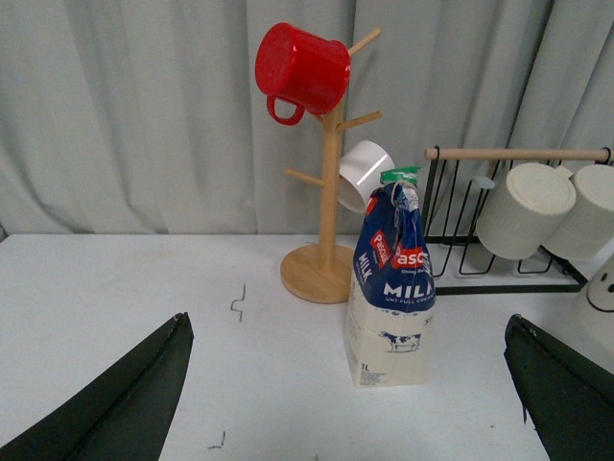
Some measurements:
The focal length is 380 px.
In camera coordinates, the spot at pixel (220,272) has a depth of 54 cm.
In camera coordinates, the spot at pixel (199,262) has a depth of 56 cm.
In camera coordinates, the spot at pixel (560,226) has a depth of 45 cm.
